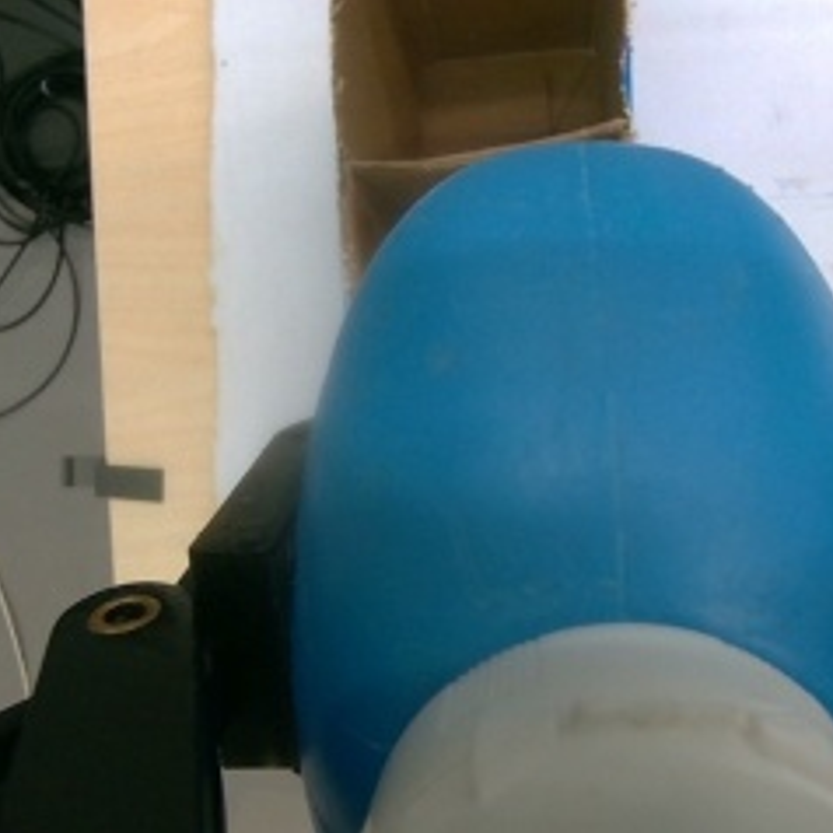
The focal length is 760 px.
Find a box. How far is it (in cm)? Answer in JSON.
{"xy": [474, 75], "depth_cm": 40.6}
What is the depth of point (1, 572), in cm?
118.1
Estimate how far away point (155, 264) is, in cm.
45.8
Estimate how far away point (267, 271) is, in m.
0.439
